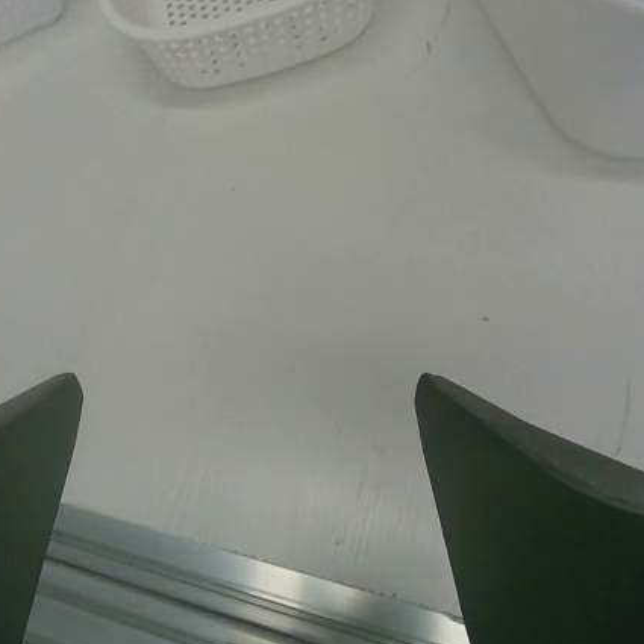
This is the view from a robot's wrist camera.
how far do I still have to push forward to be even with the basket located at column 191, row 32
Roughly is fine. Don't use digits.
thirty-five centimetres

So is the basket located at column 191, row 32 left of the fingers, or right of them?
left

